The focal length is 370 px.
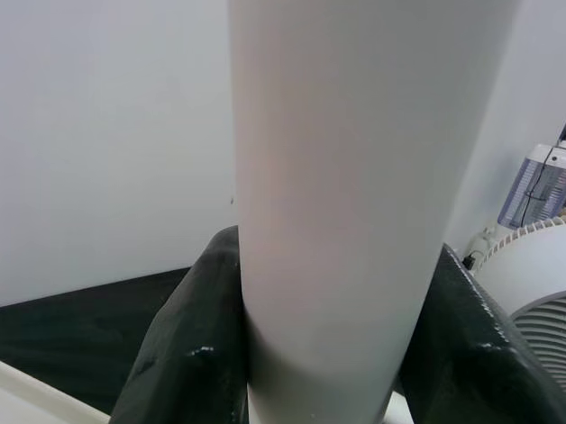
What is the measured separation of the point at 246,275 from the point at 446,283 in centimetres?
3.4

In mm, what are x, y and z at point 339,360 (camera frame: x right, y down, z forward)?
(9, 25, 60)

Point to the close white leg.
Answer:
[336, 202]

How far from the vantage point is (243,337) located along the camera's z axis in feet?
0.206

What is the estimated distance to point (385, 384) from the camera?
0.065 metres

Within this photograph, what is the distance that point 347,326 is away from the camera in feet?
0.189

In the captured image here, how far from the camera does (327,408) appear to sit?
65 mm

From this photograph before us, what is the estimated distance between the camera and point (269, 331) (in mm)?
62

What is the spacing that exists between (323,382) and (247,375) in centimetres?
1.4

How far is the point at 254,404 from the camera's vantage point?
70 millimetres

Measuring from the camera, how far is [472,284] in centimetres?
6.1

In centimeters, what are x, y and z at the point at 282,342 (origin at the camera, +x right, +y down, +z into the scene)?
(0.0, 2.2, 6.2)

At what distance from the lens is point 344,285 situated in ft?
0.180
